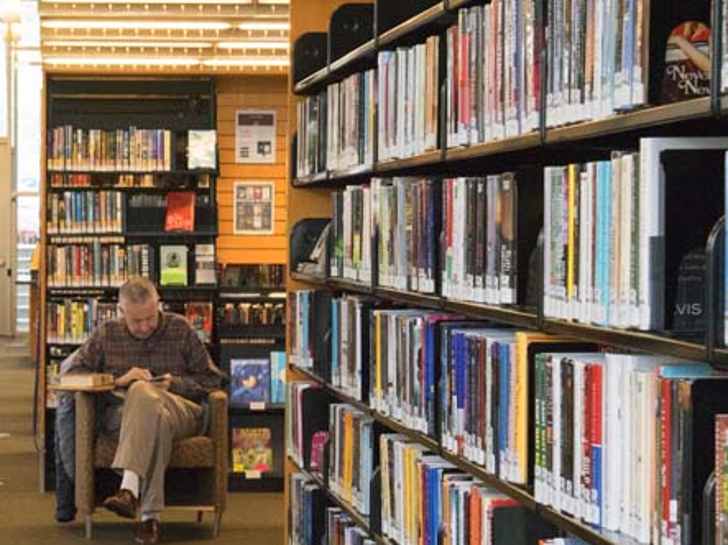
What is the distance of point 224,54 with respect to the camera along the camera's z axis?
33.7ft

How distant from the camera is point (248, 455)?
10.3 m

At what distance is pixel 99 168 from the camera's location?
10.9 m

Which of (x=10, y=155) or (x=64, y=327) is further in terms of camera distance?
(x=10, y=155)

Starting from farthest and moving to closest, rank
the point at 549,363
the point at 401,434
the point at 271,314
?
the point at 271,314 → the point at 401,434 → the point at 549,363

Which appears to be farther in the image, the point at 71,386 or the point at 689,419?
the point at 71,386

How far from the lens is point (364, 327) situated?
200 inches

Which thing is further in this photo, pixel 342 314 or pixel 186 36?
pixel 186 36

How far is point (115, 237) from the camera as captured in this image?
10951 mm

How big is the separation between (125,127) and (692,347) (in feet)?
28.6

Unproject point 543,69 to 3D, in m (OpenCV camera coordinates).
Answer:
(0.33, -0.38, 3.36)

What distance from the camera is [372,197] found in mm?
4968

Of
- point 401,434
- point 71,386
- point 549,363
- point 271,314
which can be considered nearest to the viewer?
point 549,363

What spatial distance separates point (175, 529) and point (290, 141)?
3512 millimetres

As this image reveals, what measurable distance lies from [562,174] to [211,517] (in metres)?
6.58

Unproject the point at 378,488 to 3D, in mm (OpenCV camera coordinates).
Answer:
(40, 590, 4852)

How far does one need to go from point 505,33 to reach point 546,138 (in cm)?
42

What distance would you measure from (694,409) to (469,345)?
1.30m

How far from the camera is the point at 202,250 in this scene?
36.1ft

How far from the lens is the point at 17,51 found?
72.7ft

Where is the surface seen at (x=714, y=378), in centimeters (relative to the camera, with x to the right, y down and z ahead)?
(50, 15, 258)

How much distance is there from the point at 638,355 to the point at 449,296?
3.73ft

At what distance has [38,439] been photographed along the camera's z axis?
11927 millimetres
